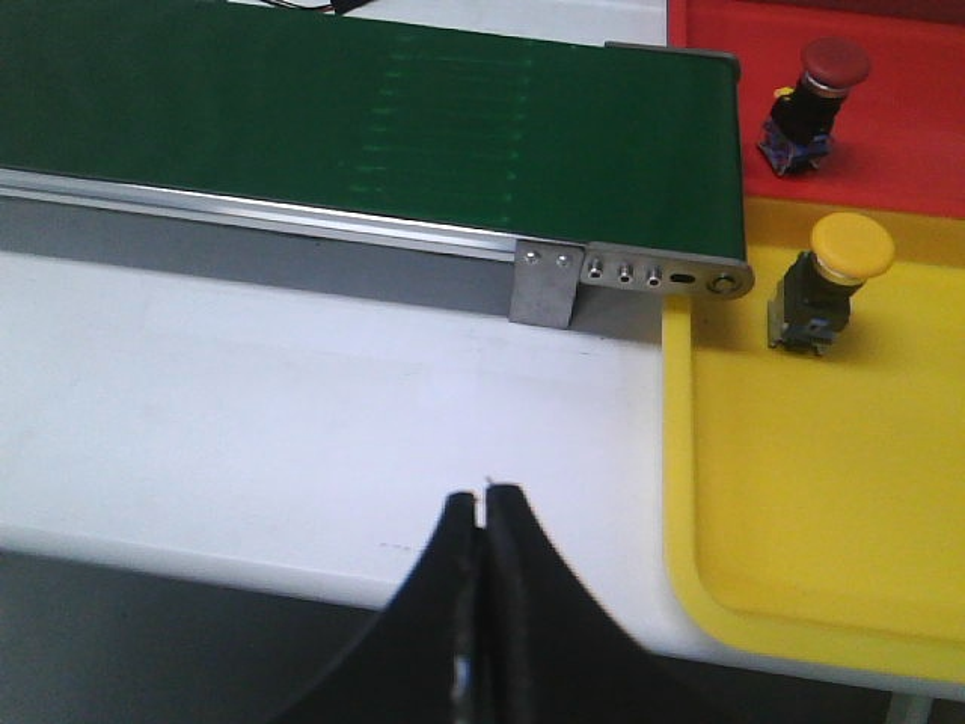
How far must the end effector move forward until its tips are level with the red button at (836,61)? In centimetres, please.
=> 34.8 cm in the pointing direction.
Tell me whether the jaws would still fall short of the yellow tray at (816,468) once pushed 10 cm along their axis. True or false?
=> True.
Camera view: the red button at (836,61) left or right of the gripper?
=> Right.
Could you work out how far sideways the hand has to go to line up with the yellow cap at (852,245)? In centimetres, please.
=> Best guess: 16.8 cm right.
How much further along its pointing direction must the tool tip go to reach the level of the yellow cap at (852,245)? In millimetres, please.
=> About 243 mm.
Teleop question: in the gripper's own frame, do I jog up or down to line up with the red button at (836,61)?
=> Move the gripper up.
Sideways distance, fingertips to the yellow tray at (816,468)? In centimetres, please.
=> About 16.1 cm right, I think.
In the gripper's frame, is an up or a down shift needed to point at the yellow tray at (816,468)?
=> You'd move down.
